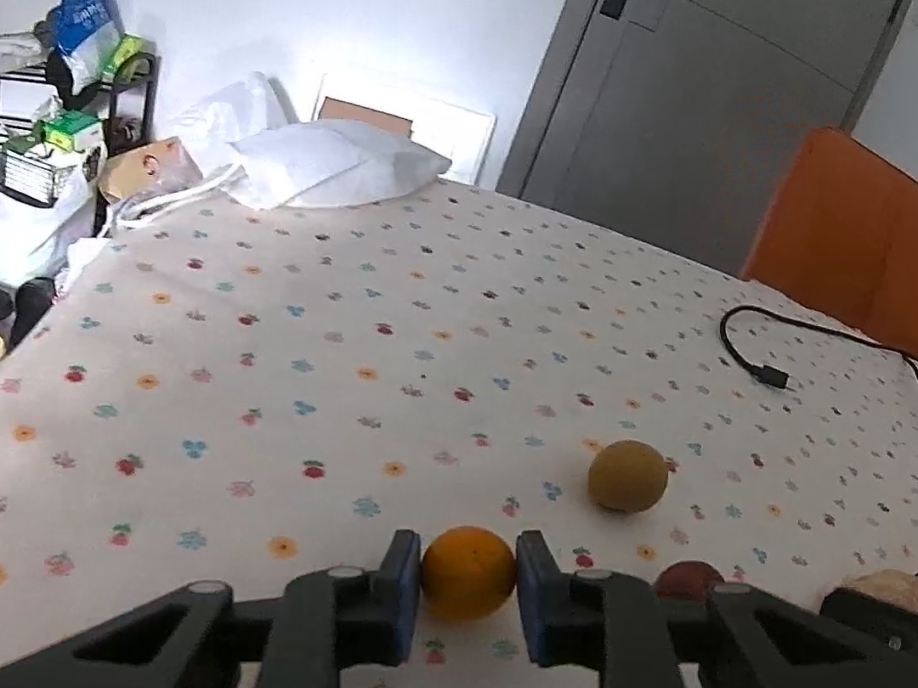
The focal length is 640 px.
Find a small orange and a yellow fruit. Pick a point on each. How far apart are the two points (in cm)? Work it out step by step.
Small orange: pixel (467, 566), depth ≈ 13.4 cm
Yellow fruit: pixel (628, 478), depth ≈ 21.2 cm
Gap across the image ≈ 5.5 cm
Depth gap = 21.2 − 13.4 = 7.8 cm
Straight-line distance = √(gap across the image² + depth gap²) = √(5.5² + 7.8²) = 9.5 cm
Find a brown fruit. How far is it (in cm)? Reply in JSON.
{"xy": [689, 581], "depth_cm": 18.0}
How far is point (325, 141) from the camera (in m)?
0.323
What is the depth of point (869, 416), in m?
0.371
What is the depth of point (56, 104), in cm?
126.4
